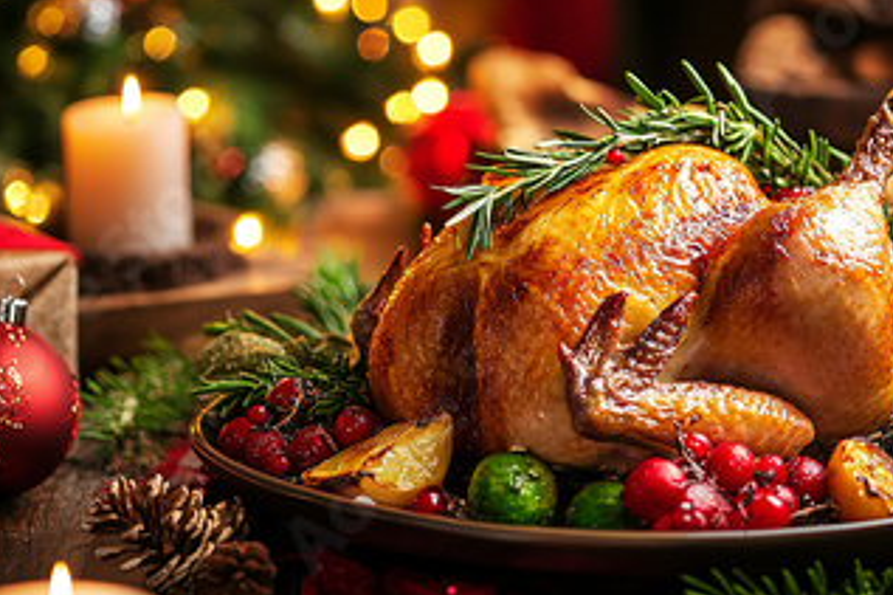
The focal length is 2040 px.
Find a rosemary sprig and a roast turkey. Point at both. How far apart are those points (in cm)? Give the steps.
Rosemary sprig: at (640, 136), depth ~ 100.1 cm
Roast turkey: at (666, 308), depth ~ 90.7 cm
Gap in the image plane ~ 8.6 cm
Depth gap = 100.1 - 90.7 = 9.4 cm
Straight-line distance = sqrt(gap in the image plane**2 + depth gap**2) = sqrt(8.6**2 + 9.4**2) = 12.7 cm
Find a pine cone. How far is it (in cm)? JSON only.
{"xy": [164, 528], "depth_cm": 94.6}
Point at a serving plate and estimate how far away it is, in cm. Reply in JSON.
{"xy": [607, 548], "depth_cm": 84.7}
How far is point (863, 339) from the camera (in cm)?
91.8
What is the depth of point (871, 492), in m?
0.885
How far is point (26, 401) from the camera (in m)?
1.023
